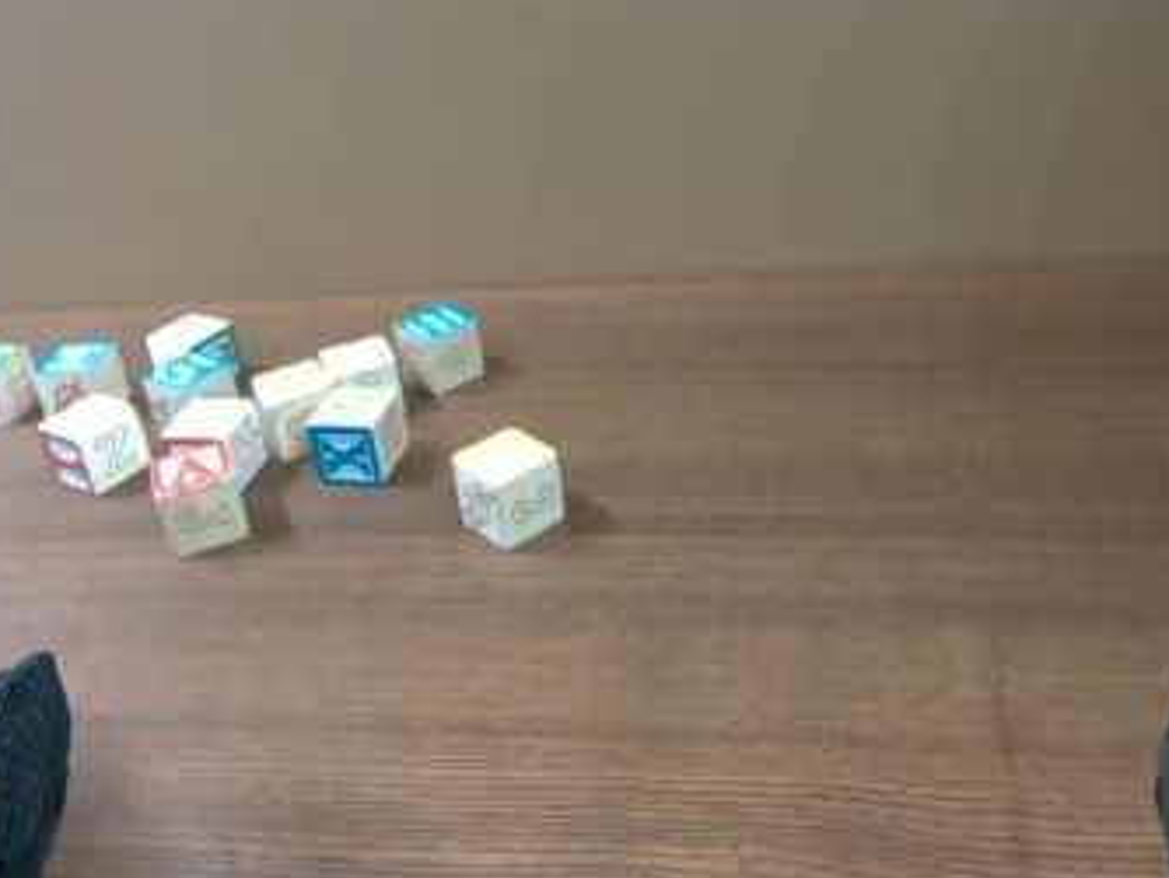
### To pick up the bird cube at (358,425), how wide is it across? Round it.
The bird cube at (358,425) is approximately 4 cm in width.

